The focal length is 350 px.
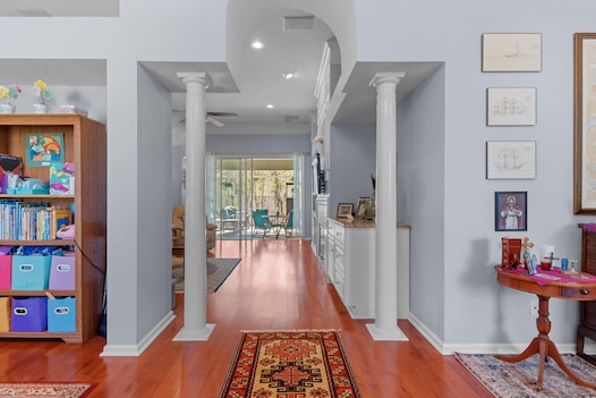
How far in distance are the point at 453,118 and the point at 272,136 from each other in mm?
7188

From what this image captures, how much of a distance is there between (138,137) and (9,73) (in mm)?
1339

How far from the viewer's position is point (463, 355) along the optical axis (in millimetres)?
2635

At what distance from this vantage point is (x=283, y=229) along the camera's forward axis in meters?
10.5

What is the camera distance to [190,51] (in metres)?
2.71

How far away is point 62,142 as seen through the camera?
3059mm

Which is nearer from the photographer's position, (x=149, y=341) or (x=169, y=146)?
(x=149, y=341)

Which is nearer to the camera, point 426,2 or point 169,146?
point 426,2

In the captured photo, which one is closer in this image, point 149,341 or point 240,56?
point 149,341

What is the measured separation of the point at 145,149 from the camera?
2.84m

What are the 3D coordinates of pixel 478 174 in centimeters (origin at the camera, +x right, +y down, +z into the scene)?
(140, -19, 273)

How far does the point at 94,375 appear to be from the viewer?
2.29 meters

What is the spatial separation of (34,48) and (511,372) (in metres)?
4.20

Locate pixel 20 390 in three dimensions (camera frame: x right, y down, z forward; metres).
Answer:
(-1.73, 1.20, 2.10)

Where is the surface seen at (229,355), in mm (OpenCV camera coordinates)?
(-524, 1194, 2601)

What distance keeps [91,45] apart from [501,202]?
11.1ft

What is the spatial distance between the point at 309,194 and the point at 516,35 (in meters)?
6.93

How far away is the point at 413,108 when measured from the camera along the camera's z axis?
3394 millimetres

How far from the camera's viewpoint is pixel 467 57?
274cm

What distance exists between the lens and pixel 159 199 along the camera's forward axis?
123 inches

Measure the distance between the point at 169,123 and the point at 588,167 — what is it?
356cm
